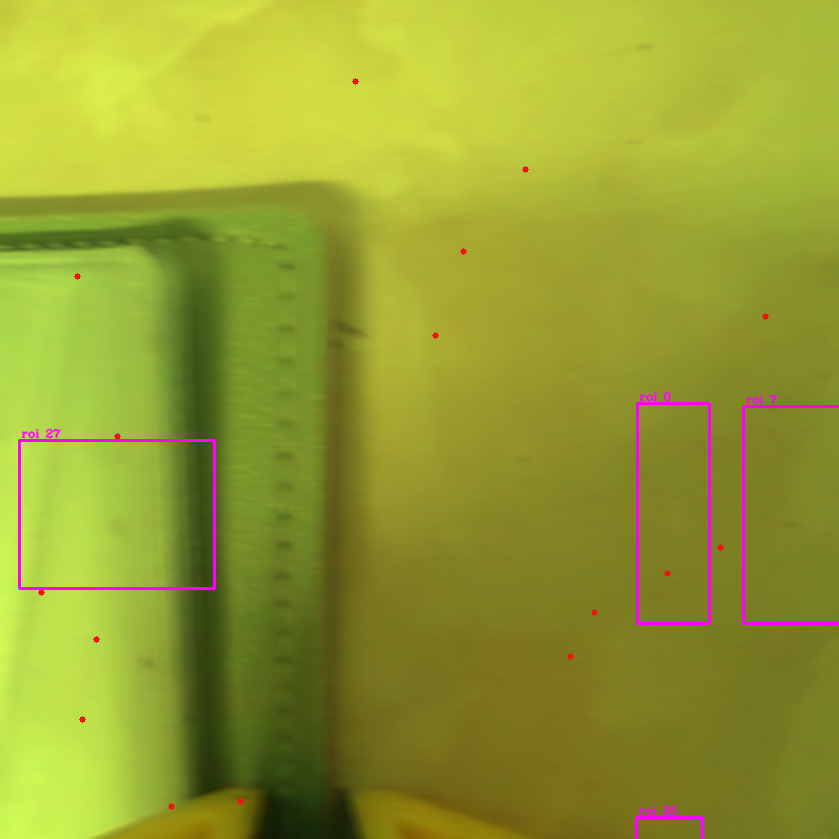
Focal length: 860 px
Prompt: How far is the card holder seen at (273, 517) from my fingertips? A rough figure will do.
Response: About 35 millimeters.

